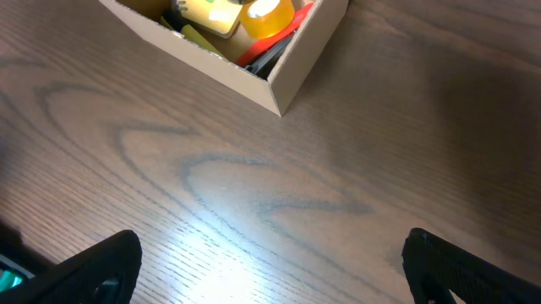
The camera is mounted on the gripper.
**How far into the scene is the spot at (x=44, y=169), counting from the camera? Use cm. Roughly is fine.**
approximately 32 cm

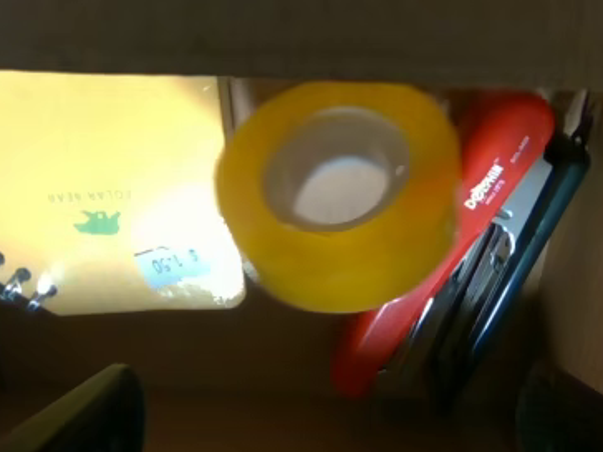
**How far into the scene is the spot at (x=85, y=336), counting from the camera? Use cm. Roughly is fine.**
approximately 19 cm

